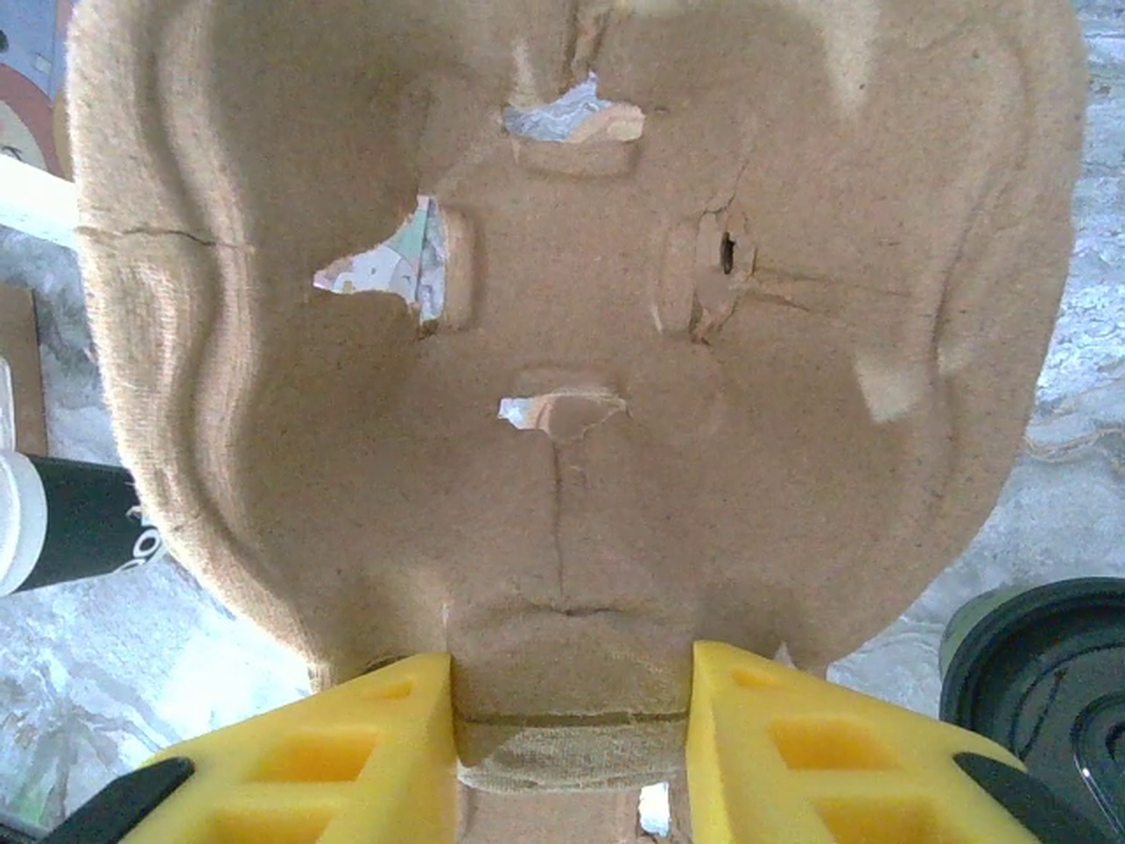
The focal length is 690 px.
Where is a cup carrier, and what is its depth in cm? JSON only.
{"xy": [580, 352], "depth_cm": 11.2}
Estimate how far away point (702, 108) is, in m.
0.093
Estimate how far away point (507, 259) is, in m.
0.109
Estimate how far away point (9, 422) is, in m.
0.489
